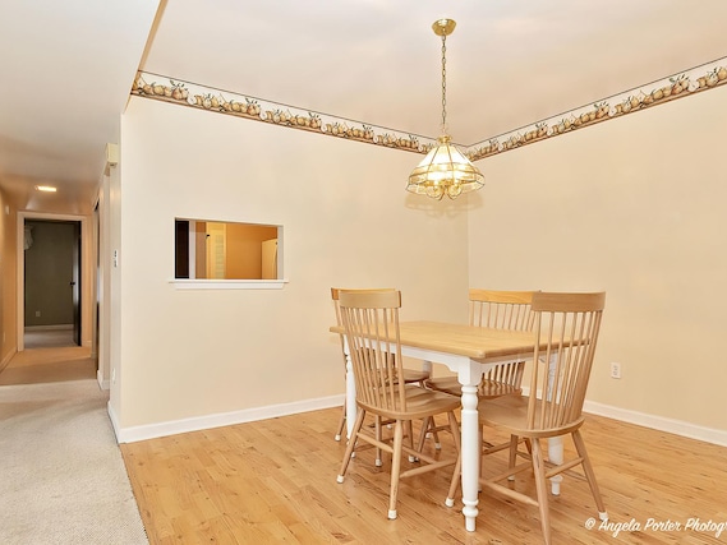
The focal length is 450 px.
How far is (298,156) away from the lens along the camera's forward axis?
360cm

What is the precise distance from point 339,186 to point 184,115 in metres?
1.31

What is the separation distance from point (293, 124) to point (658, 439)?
342 centimetres

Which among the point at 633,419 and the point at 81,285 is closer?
the point at 633,419

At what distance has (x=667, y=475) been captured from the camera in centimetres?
236

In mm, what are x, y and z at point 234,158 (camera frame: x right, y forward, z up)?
(-951, 3307, 838)

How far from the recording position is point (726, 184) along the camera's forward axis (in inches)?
112

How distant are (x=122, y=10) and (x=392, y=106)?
86.0 inches

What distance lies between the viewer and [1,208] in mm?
5150

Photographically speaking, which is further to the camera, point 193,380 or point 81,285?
point 81,285

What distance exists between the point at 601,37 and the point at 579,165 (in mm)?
1220

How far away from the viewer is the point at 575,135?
3674 millimetres

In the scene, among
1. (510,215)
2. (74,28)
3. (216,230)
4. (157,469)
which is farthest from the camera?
(216,230)

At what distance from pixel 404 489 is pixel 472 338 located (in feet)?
2.67

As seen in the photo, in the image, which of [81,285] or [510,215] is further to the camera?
[81,285]

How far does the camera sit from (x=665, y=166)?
314 cm

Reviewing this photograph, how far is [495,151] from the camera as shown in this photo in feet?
14.4

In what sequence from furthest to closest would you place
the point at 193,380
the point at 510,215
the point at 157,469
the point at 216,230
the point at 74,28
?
the point at 216,230, the point at 510,215, the point at 193,380, the point at 157,469, the point at 74,28

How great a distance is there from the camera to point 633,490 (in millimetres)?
2180

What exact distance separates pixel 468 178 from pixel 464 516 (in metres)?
1.74

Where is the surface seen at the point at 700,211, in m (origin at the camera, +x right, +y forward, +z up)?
(2.22, 2.96, 0.40)

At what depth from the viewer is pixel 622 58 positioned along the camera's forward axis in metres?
2.86

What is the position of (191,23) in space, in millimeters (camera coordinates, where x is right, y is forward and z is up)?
(-933, 2426, 1347)
